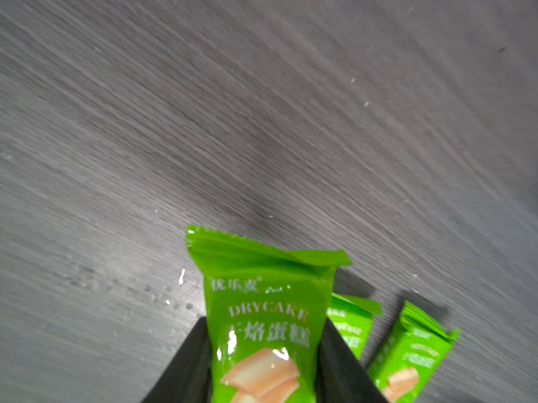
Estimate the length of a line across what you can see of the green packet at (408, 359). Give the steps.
Real span ≈ 4.3 cm
Edge pixels: (383, 345), (433, 373)
Span in the image = √((433 - 383)² + (373 - 345)²) = 57 px
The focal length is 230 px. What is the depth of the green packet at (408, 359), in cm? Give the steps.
Distance = focal length × real span / span in the image = 230 × 4.3 / 57 = 17.4 cm
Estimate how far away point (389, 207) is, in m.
0.15
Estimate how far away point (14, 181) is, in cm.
11.4
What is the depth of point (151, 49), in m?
0.11
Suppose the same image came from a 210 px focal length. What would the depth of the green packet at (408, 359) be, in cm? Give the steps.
Distance = focal length × real span / span in the image = 210 × 4.3 / 57 = 15.8 cm
